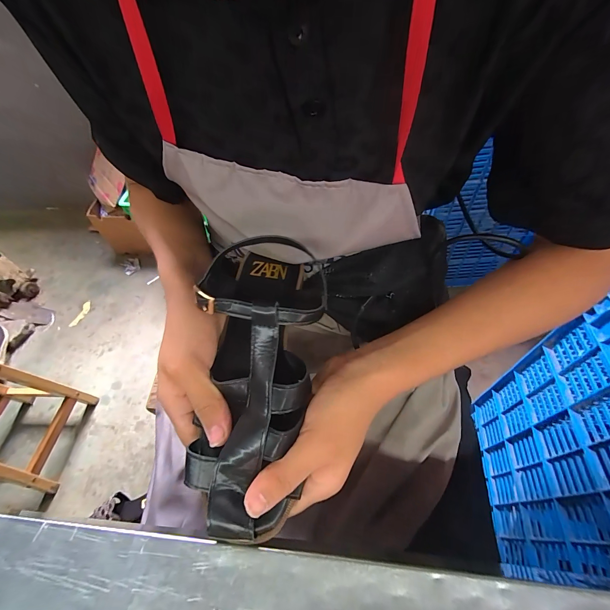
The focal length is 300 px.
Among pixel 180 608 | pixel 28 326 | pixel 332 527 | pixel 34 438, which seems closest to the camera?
pixel 180 608

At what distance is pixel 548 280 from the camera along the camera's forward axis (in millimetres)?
235

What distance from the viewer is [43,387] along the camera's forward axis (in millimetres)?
901

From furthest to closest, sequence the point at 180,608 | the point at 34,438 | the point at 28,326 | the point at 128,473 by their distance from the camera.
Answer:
the point at 28,326 > the point at 34,438 > the point at 128,473 > the point at 180,608

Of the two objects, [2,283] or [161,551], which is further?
[2,283]

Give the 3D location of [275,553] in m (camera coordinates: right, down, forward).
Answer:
(-0.019, 0.162, 0.194)

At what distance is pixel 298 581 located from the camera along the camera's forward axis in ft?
0.609

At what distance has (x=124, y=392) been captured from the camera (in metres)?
1.104

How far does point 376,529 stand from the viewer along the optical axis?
330 millimetres

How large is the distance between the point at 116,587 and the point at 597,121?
0.408 m

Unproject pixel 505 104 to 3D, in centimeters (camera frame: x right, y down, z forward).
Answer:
(12.5, -12.4, 18.4)

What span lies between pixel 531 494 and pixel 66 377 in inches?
57.06

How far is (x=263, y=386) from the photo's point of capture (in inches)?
8.51

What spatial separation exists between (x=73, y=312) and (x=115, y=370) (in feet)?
1.369

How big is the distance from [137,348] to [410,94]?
51.91 inches

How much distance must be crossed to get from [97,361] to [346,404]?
128.6cm

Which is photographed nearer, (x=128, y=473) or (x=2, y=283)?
(x=128, y=473)

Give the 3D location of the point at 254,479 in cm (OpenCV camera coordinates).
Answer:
(-3.5, 12.0, 20.4)

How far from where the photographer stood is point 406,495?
0.321 meters

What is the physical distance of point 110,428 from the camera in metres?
1.017

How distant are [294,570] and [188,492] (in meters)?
0.197

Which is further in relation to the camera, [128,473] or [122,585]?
[128,473]

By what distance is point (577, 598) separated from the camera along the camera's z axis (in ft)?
0.569
